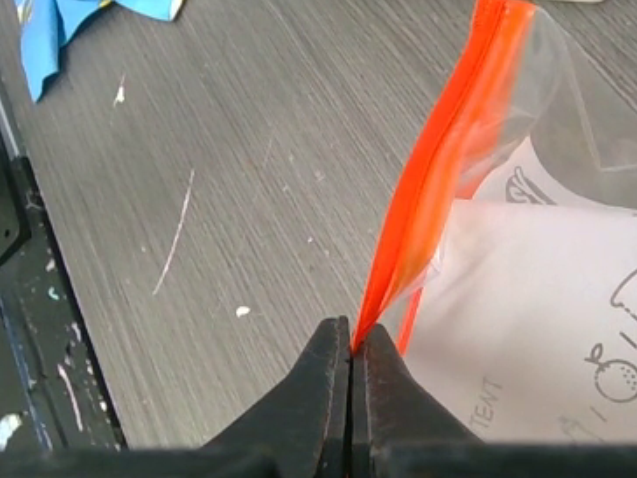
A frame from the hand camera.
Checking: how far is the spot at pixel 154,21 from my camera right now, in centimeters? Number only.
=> 46.6
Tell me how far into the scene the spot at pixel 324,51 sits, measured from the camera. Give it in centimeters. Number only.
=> 37.6
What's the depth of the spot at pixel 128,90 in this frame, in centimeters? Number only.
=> 46.9
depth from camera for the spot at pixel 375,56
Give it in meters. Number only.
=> 0.356
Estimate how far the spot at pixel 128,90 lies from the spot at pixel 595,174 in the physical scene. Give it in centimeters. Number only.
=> 31.8
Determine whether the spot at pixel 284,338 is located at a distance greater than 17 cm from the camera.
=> Yes.
